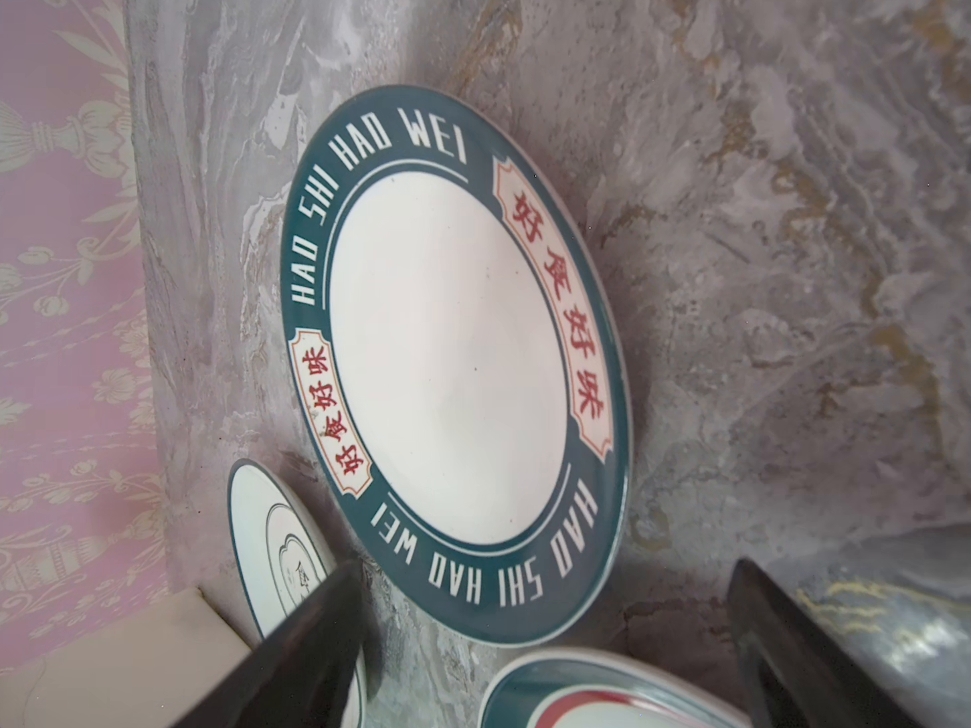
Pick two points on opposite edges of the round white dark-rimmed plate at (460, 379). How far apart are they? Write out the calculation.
Physical size ≈ 16.9 cm
Opposite edges: (366, 91), (548, 637)
Size in the image = √((548 - 366)² + (637 - 91)²) = 576 px
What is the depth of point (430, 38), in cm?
14.7
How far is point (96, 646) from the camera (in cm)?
46.4
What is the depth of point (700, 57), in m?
0.099
